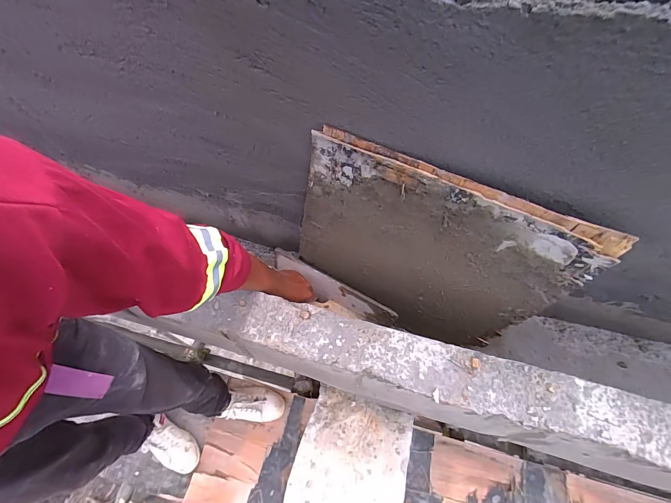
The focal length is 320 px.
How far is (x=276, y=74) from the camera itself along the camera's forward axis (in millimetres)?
433

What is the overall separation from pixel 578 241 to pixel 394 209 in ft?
0.904

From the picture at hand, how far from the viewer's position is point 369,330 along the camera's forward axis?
56.9 cm

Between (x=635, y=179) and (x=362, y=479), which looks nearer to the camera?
(x=635, y=179)

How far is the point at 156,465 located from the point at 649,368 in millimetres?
1466

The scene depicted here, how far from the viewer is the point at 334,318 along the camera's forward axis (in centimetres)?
57.8

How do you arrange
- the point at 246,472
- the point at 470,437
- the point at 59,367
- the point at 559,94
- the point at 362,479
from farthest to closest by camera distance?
1. the point at 470,437
2. the point at 246,472
3. the point at 362,479
4. the point at 59,367
5. the point at 559,94

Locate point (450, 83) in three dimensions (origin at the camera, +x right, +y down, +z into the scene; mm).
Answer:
(135, -198, 376)

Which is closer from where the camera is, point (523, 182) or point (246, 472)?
point (523, 182)

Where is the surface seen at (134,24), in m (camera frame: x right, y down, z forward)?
(-0.269, -0.304, 0.428)

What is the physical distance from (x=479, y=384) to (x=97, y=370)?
64.7 centimetres

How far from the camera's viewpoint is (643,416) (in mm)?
489

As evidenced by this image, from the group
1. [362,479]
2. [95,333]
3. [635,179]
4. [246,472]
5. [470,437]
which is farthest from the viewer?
[470,437]

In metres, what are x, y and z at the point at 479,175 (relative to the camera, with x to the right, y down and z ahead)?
(0.219, -0.115, 0.484)

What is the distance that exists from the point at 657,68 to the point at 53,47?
0.778 metres

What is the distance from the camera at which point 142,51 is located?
0.464 meters

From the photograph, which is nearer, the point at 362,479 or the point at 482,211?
the point at 482,211

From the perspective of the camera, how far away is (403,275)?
67.5cm

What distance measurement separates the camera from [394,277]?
693 mm

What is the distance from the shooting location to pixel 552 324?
841mm

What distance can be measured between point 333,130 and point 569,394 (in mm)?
557

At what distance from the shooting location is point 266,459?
106.3 centimetres

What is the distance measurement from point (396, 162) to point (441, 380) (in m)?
0.364
